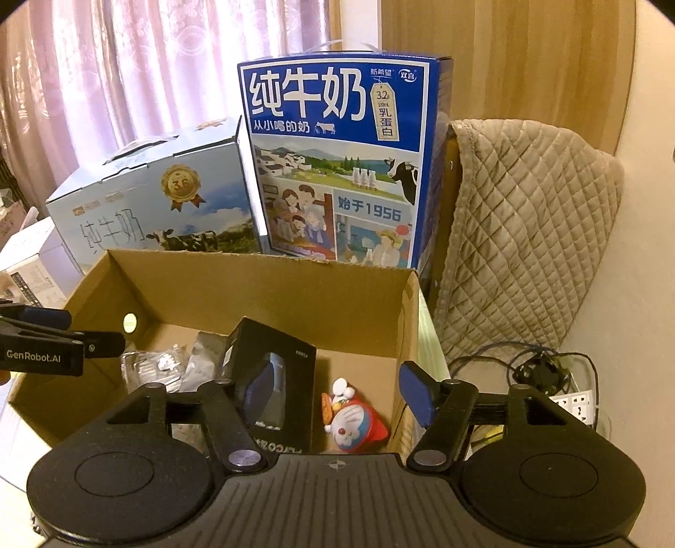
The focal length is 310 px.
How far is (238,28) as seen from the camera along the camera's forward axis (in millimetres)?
816

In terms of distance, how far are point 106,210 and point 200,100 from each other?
1004 mm

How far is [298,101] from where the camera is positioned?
0.943 ft

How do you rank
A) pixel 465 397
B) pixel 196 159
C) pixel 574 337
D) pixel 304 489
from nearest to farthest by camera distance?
pixel 304 489 → pixel 465 397 → pixel 196 159 → pixel 574 337

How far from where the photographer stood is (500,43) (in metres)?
0.295

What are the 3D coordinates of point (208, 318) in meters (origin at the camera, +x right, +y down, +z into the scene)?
(-0.149, 0.031, 0.343)

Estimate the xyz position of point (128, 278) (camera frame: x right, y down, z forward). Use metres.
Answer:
(-0.251, -0.015, 0.319)

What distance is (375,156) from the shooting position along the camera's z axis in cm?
29.5

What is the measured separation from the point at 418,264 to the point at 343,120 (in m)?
0.188

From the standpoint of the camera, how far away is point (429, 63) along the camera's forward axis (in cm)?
20.7

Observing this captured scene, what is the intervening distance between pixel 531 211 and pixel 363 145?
31.0 cm

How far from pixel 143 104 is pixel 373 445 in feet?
4.562

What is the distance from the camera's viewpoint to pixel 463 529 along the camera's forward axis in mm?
37

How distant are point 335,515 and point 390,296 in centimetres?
22.7

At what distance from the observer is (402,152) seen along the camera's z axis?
0.915 ft

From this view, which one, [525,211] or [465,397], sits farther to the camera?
[525,211]

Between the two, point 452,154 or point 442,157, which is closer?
point 442,157

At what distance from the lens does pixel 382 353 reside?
0.329 meters

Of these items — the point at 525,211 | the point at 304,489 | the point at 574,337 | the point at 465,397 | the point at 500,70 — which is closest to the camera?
the point at 304,489

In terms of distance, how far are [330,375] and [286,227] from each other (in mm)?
215

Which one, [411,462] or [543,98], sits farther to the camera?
[543,98]

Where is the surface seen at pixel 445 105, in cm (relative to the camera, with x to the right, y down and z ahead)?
(11.3, -19.6, 27.7)

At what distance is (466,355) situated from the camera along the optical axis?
26.09 inches
